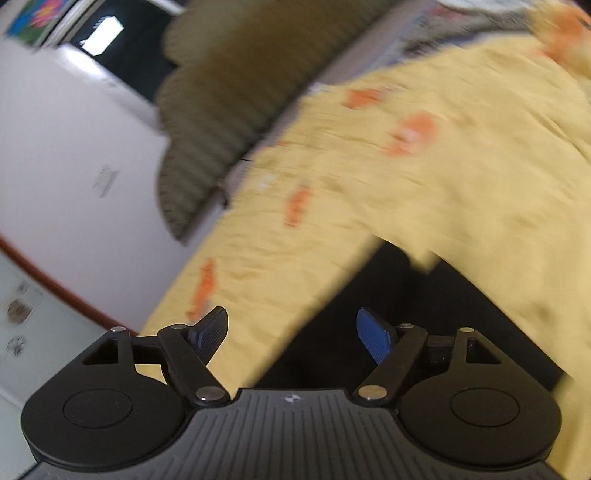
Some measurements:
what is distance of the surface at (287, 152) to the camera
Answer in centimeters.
55.4 cm

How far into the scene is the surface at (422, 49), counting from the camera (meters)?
0.422 m

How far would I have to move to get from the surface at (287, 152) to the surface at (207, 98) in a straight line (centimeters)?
86.0 cm

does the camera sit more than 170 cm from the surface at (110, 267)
Nope

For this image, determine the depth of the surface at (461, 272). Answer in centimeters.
13.7 cm

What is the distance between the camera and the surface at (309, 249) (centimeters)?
27.8 cm

